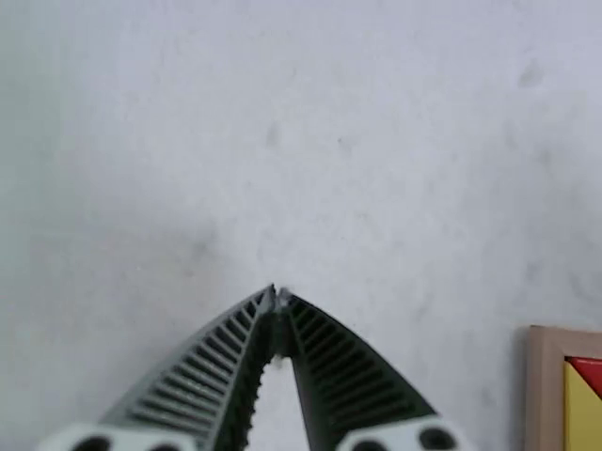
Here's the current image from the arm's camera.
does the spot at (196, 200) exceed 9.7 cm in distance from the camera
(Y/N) Y
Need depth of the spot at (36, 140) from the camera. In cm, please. 15.1 cm
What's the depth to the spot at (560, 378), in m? 0.146 m
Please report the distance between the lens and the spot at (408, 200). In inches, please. 6.2 in
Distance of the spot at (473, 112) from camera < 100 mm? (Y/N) N
